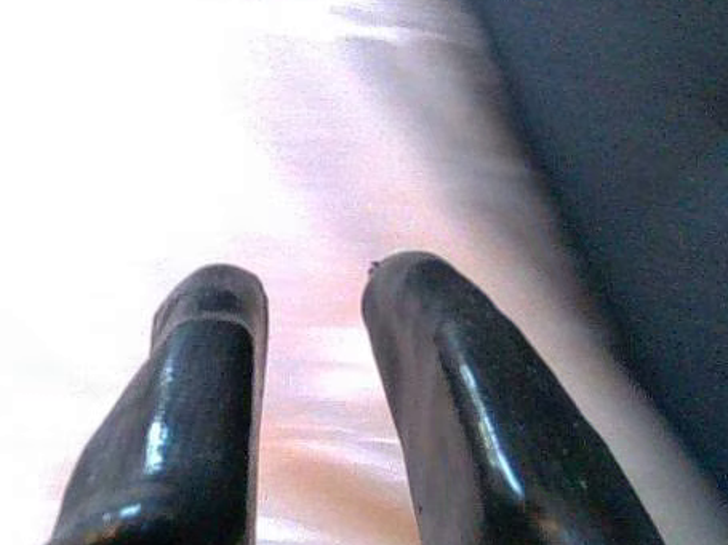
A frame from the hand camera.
- point 82,222 vs point 479,414 nearer: point 479,414
- distance camera to point 69,342: 19.5 centimeters
- deeper object, point 477,306 vs point 328,64: point 328,64
- deeper of point 136,232 and point 298,143: point 298,143
